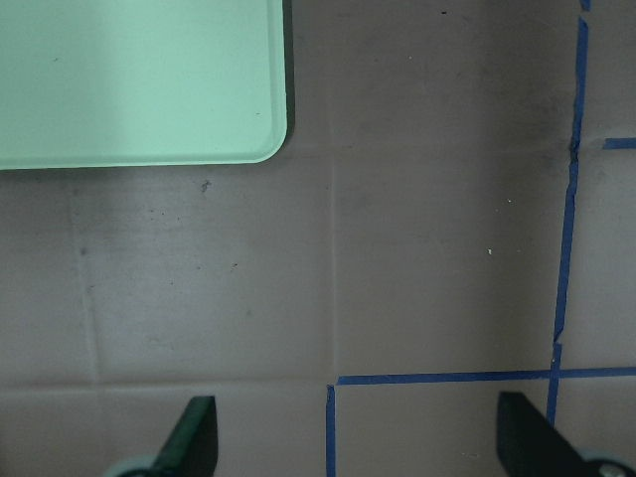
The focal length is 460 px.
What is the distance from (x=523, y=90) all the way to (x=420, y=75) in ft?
0.315

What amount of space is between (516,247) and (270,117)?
10.55 inches

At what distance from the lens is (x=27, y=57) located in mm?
407

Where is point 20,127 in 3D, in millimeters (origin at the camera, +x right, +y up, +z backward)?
(-274, 103, -421)

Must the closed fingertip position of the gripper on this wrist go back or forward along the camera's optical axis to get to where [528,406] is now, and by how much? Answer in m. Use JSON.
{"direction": "back", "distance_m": 0.029}

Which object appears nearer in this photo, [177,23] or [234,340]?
[177,23]

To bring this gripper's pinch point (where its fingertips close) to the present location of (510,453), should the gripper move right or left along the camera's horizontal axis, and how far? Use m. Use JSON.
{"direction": "right", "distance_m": 0.044}

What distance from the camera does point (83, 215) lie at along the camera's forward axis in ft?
1.442

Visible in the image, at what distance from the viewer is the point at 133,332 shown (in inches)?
18.26

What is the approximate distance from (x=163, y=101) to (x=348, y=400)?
0.347m

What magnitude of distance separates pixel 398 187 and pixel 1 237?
15.15 inches

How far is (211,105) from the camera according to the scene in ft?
1.379

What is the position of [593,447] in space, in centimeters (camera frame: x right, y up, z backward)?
(30.0, -22.7, -50.1)

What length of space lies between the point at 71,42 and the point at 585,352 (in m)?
0.579

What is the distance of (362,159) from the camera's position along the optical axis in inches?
17.07

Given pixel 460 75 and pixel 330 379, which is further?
pixel 330 379

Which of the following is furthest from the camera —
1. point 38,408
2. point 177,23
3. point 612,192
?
point 38,408

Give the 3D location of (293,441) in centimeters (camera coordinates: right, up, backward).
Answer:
(-2.7, -21.5, -49.2)

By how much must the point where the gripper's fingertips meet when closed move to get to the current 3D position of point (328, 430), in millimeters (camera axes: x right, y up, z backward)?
(-2, -145, -330)

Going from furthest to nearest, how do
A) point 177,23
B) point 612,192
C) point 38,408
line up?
point 38,408 > point 612,192 > point 177,23

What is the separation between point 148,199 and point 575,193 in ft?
1.340

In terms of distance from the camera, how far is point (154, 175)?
1.420 feet

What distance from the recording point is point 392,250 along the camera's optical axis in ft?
1.483

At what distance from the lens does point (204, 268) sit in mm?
452

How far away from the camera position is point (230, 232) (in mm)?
445

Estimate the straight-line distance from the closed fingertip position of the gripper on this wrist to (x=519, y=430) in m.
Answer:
0.054

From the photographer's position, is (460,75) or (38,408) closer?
(460,75)
